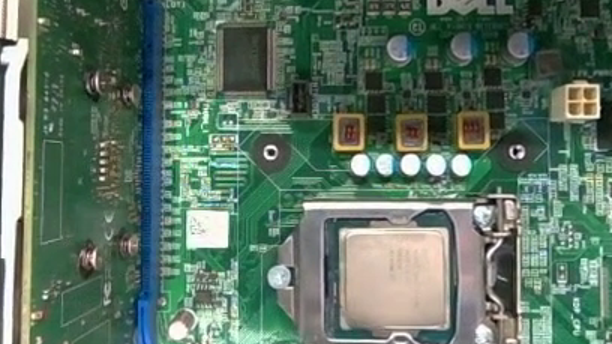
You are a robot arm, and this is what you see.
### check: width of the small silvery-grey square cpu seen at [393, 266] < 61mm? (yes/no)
Yes.

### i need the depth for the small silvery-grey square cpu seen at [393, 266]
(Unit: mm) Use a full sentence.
Seen from the camera, the small silvery-grey square cpu seen at [393, 266] lies at a depth of 176mm.

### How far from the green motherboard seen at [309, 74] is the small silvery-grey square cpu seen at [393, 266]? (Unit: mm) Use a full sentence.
The Euclidean distance from the small silvery-grey square cpu seen at [393, 266] to the green motherboard seen at [309, 74] measures 64mm.

